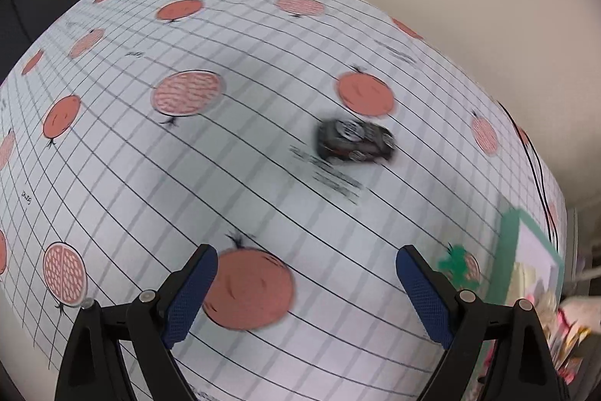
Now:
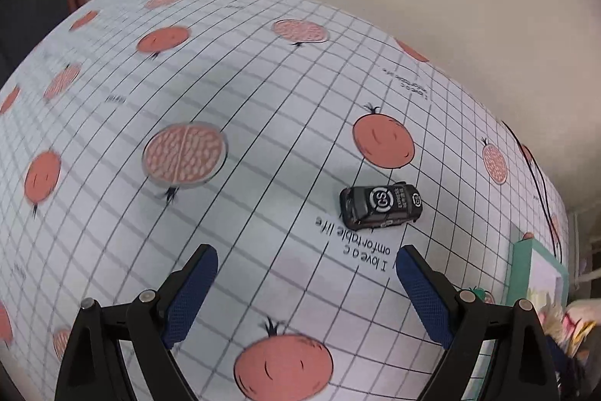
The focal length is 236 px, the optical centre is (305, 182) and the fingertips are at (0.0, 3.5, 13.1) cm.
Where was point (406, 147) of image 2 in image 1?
[386, 101]
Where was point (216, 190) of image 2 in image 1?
[210, 119]
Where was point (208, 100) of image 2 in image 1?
[213, 55]
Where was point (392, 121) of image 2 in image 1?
[375, 80]
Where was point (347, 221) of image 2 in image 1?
[319, 148]
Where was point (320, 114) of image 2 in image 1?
[310, 69]
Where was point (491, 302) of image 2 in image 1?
[477, 274]
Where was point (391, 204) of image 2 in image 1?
[361, 136]
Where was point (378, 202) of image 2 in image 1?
[346, 131]
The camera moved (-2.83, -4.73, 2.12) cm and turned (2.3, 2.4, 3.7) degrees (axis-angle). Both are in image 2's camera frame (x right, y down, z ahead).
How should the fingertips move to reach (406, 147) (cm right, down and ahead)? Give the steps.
In image 1: (386, 101)
Lens distortion: too large to triangulate
Depth by eye ≈ 22.3 cm
Right of the camera ≈ 10.4 cm
Down from the camera ≈ -3.5 cm
From the fingertips = (right, down, depth) − fingertips = (10.4, -3.5, 22.3) − (0.0, 3.5, 13.1) = (10.4, -7.0, 9.2) cm
Between the fingers? no
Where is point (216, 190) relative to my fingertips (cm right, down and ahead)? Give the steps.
In image 1: (210, 119)
Lens distortion: too large to triangulate
Depth by eye ≈ 16.7 cm
Right of the camera ≈ -6.6 cm
Down from the camera ≈ 0.6 cm
From the fingertips = (right, down, depth) − fingertips = (-6.6, 0.6, 16.7) − (0.0, 3.5, 13.1) = (-6.6, -2.9, 3.6) cm
Between the fingers? no
